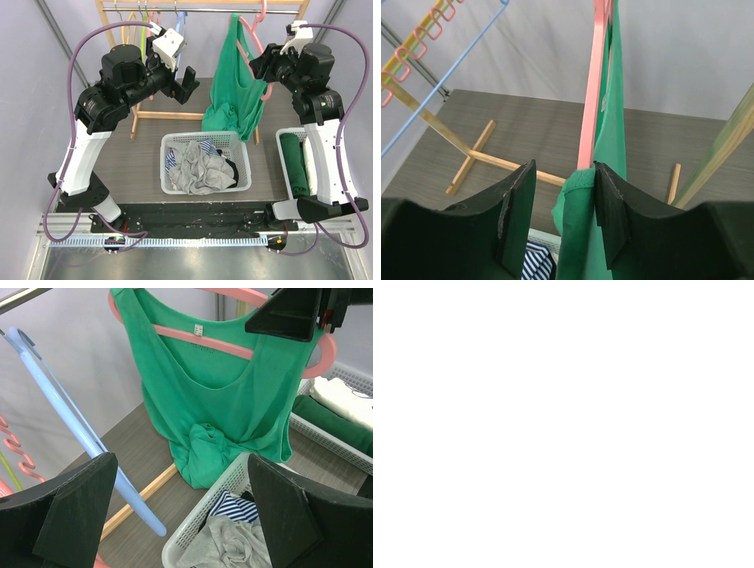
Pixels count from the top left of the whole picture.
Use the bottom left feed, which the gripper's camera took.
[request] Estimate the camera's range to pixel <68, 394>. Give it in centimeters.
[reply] 62.1 centimeters
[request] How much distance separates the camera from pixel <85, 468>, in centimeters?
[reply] 10.8 centimeters
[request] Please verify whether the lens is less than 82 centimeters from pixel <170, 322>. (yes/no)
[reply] yes
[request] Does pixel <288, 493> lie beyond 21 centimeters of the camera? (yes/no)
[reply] no
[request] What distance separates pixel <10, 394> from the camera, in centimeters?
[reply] 51.6 centimeters
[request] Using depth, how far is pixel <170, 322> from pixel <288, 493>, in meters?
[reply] 0.398 meters
